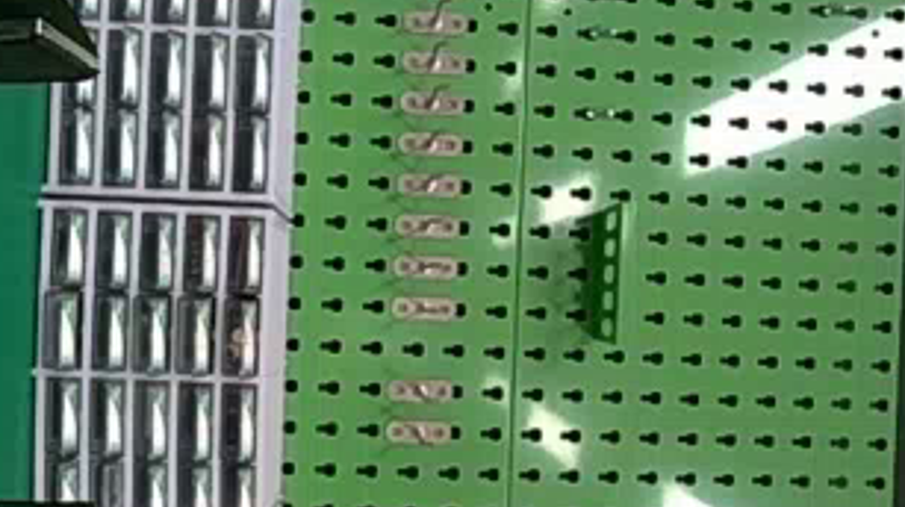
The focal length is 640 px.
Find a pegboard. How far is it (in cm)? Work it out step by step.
Position in the image: (664, 352)
Edge pixels: (297, 274), (898, 296)
Size in the image = √((898 − 297)² + (296 − 274)²) = 601 px
Real size ≈ 75.7 cm
Depth = focal length × real size ÷ size in the image = 640 × 75.7 ÷ 601 = 80.6 cm
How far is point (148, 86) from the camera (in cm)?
61.2
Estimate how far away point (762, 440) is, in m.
0.80
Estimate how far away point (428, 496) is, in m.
0.77
